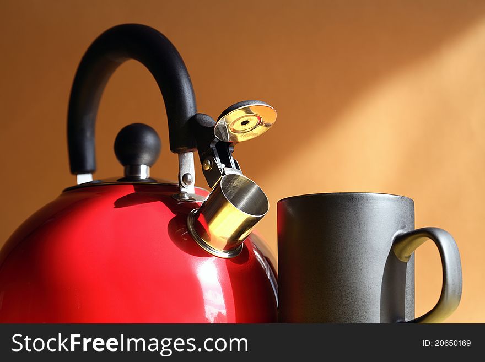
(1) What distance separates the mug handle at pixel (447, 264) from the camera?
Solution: Roughly 16.1 in.
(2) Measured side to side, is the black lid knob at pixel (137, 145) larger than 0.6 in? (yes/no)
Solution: yes
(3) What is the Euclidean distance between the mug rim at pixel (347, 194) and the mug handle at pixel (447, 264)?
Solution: They're about 2.7 in apart.
